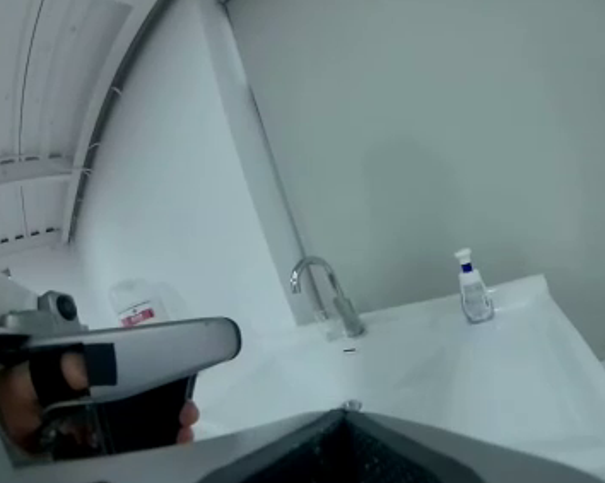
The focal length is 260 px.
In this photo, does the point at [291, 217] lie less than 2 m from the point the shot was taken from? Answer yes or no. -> Yes.
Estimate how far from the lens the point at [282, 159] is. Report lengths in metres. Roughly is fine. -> 1.00 m.
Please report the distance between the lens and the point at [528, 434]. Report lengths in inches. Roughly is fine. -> 5 in.
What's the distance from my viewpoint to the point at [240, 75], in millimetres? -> 1063 mm.
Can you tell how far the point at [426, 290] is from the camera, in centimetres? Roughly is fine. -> 73 cm.
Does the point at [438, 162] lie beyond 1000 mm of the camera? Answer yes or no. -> No.
